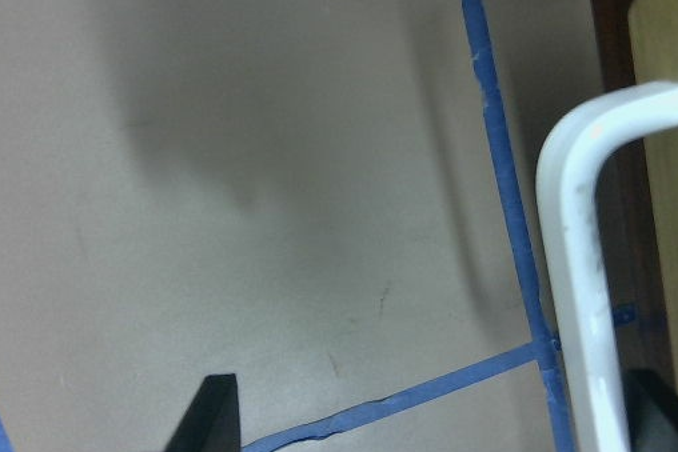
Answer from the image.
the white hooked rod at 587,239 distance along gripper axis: 2.0 cm
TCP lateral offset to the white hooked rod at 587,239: 4.8 cm to the right
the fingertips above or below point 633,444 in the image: above
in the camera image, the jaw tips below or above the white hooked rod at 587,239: below
